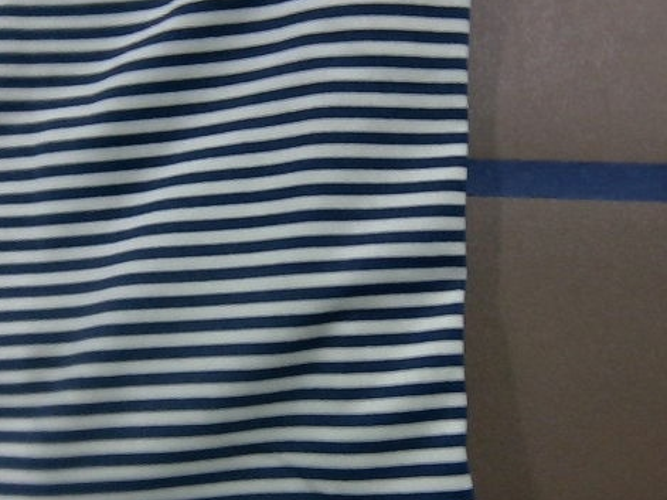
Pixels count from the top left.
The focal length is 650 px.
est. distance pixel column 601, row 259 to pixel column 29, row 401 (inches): 6.2
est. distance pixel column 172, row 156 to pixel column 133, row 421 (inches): 2.8
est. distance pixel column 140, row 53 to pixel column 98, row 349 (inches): 3.2
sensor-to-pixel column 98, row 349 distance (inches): 7.0
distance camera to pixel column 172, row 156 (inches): 7.2
